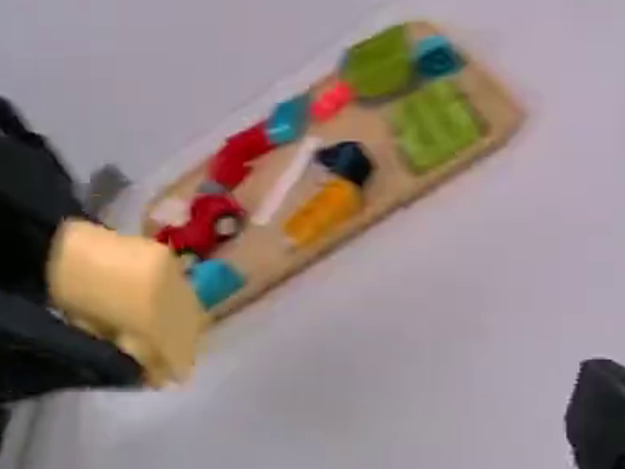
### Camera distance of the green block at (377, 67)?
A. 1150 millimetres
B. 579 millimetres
B

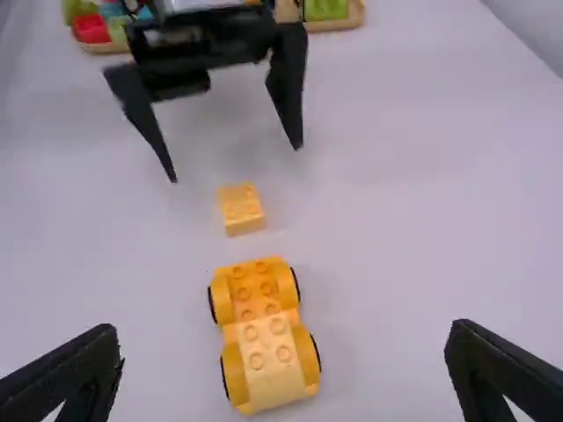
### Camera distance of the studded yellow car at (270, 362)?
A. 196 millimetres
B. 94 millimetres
A

